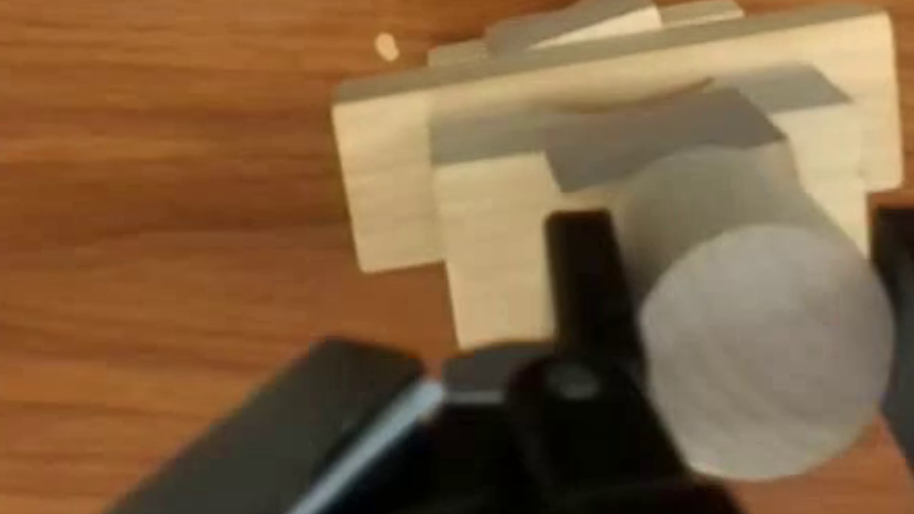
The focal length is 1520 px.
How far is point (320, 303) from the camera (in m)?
0.312
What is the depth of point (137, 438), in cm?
31.8
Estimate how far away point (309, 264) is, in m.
0.310
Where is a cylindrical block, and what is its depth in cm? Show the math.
Pixel: (761, 295)
Endpoints: (728, 150), (795, 472)
Span in pixels = sqrt((795 - 728)^2 + (472 - 150)^2) = 329 px
Real span ≈ 3.7 cm
Depth = focal length * real span / span in pixels = 1520 * 3.7 / 329 = 17.1 cm
